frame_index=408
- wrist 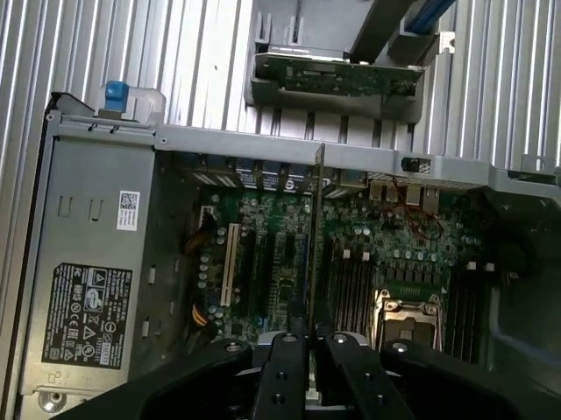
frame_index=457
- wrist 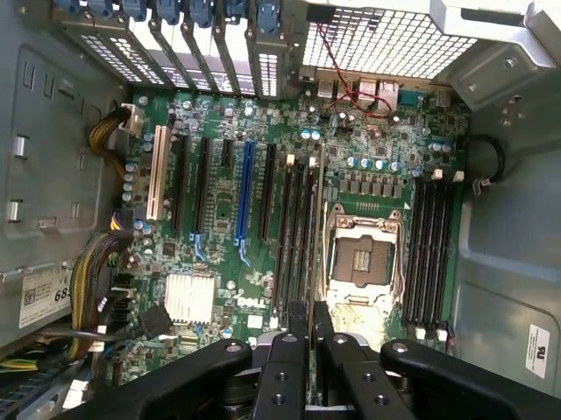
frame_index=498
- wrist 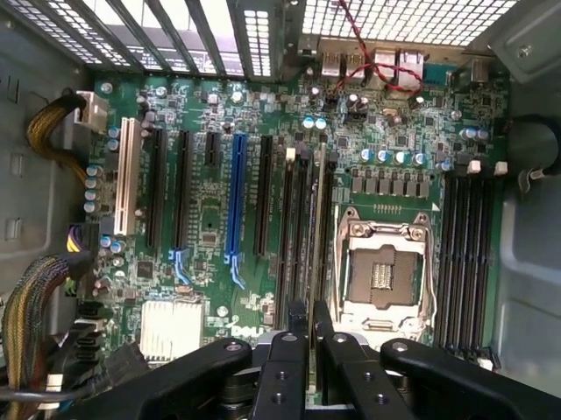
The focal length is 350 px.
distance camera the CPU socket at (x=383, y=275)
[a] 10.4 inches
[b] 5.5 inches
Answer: [a]
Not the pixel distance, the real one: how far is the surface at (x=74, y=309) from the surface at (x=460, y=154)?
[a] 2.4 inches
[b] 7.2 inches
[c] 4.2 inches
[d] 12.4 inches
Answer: [d]
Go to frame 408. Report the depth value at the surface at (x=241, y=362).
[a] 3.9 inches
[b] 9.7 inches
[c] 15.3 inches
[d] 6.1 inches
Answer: [a]
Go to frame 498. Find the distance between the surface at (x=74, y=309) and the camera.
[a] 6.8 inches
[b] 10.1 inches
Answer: [b]
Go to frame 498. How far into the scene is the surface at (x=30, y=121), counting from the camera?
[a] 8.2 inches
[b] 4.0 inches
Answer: [a]
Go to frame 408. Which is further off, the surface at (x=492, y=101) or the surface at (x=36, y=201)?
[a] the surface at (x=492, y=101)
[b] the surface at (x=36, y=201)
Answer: [a]
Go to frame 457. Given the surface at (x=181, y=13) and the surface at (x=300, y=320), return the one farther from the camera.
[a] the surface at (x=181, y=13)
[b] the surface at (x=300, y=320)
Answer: [a]
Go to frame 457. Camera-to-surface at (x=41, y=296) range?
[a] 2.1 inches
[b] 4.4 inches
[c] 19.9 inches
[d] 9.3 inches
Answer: [d]
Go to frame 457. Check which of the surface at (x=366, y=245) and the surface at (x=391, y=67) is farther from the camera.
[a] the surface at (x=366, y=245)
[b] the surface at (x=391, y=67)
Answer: [a]
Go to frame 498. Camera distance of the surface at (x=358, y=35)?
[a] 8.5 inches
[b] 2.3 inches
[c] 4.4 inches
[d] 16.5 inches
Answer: [a]
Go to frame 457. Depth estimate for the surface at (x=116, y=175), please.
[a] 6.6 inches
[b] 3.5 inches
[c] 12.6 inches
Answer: [c]
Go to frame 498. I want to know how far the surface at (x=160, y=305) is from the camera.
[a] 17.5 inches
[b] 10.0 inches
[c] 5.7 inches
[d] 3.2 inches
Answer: [b]
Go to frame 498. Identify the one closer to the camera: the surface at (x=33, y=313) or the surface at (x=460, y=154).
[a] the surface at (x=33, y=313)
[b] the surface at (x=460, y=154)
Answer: [a]
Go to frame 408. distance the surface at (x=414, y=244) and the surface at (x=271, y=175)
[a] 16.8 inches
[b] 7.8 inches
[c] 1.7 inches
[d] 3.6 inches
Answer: [b]
